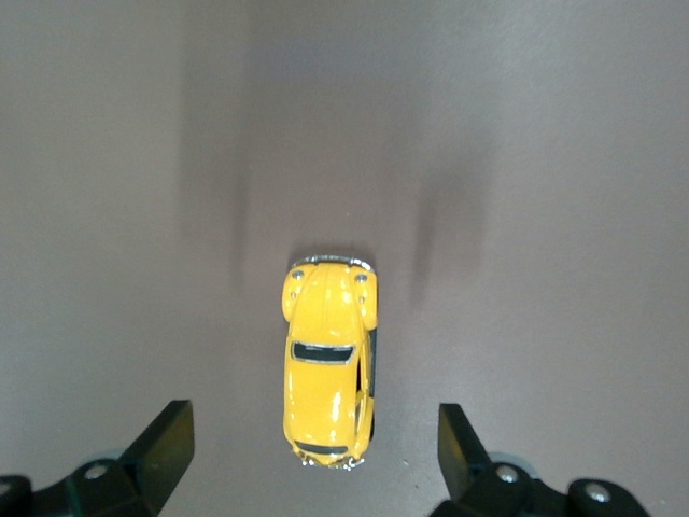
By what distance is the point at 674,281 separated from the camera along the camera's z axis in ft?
0.646

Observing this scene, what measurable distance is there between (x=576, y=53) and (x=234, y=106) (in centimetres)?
16.5

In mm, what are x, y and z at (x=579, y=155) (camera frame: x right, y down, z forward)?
(109, -49, 194)

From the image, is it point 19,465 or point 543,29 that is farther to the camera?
point 19,465

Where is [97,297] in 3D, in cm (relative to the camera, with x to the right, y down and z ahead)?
(-14.7, 2.2, 24.4)

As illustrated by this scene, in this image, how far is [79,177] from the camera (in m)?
0.233

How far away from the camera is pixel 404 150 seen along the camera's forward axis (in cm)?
20.6

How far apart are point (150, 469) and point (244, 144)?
6.13 inches

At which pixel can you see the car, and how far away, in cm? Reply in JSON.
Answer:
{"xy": [327, 364], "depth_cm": 19.1}

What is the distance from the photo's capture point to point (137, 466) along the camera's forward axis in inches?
4.43

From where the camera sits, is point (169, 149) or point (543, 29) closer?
point (543, 29)

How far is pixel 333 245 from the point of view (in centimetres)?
21.9

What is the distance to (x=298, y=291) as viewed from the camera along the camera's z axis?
7.98 inches

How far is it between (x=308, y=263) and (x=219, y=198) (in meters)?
0.060

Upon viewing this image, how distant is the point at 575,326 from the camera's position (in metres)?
0.207

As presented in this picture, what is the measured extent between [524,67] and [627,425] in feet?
0.608

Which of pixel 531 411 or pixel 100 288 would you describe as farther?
pixel 100 288

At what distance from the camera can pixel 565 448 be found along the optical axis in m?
0.217
